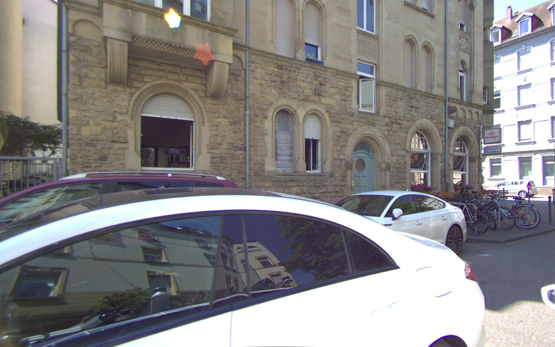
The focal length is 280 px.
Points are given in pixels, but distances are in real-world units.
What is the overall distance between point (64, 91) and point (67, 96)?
12 centimetres

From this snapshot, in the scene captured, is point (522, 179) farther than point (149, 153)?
Yes

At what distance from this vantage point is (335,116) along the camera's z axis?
10.6m

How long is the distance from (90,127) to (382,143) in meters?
10.2

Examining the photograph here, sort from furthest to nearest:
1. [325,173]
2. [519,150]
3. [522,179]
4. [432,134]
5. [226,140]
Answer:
[519,150] > [522,179] > [432,134] > [325,173] > [226,140]

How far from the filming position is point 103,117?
6.90 meters

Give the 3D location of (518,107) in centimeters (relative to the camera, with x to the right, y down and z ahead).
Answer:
(2485, -686, 2966)

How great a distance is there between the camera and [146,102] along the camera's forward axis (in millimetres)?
7559

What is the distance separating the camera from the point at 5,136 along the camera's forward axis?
33.3ft

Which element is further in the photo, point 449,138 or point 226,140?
point 449,138

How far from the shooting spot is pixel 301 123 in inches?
389

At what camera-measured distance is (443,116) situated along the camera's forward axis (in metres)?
14.1

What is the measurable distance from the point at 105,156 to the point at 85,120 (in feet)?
3.00

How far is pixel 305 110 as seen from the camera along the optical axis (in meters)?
9.93

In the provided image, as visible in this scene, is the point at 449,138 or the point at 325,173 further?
the point at 449,138

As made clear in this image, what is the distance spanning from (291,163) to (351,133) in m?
2.90

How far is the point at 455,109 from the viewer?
14682 mm

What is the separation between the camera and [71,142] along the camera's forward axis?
6.56 meters

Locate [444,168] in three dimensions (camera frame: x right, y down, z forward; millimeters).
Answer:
(8187, -361, 14162)

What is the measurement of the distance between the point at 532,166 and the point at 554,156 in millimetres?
1884

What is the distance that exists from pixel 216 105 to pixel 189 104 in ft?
2.50

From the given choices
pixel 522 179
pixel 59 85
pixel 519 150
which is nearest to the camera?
pixel 59 85

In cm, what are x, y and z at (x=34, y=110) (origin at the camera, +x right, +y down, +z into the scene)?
(-1574, -401, 1827)
